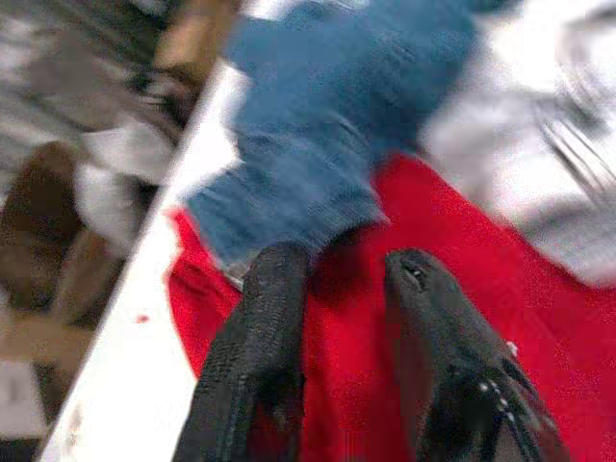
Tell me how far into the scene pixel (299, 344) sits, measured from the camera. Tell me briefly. That's 2.6 inches.
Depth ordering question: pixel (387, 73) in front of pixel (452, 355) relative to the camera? no
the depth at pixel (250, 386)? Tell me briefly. Approximately 2.2 inches.
